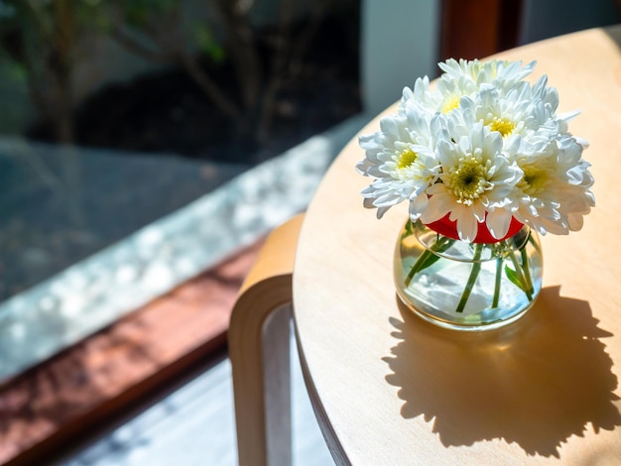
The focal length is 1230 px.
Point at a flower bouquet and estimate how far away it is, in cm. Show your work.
Pixel: (475, 188)
Edges: (463, 327), (489, 61)
Apparent span = √((489 − 463)² + (327 − 61)²) = 267 px
True span ≈ 14.9 cm
Distance from the camera = focal length × true span / apparent span = 1230 × 14.9 / 267 = 68.6 cm
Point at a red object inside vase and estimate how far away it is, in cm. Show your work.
Pixel: (480, 234)
Edges: (427, 225), (519, 230)
Apparent span = √((519 − 427)² + (230 − 225)²) = 92 px
True span ≈ 5.3 cm
Distance from the camera = focal length × true span / apparent span = 1230 × 5.3 / 92 = 70.9 cm
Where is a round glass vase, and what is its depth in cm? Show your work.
Pixel: (467, 278)
Edges: (394, 272), (541, 284)
Apparent span = √((541 − 394)² + (284 − 272)²) = 147 px
True span ≈ 9.0 cm
Distance from the camera = focal length × true span / apparent span = 1230 × 9.0 / 147 = 75.3 cm
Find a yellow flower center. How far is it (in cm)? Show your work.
Pixel: (468, 180)
Edges: (459, 201), (476, 159)
Apparent span = √((476 − 459)² + (201 − 159)²) = 45 px
True span ≈ 2.5 cm
Distance from the camera = focal length × true span / apparent span = 1230 × 2.5 / 45 = 68.3 cm
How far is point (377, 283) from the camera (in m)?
0.805
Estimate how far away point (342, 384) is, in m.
0.738
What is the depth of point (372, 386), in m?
0.737
